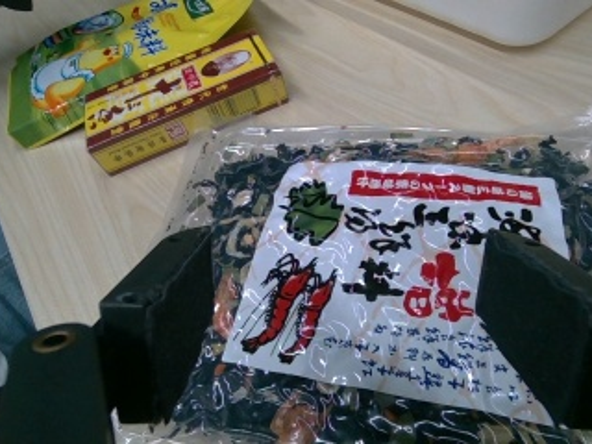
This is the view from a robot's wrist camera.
If the camera turned away from the packet located at <128, 39> by mistake, from which edge of the view would the packet located at <128, 39> leave, right or left?
=> Left
The packet located at <128, 39> should sit in the middle of the final image. Adding canvas is not allowed, only trimming: which side, left or right?
=> Right
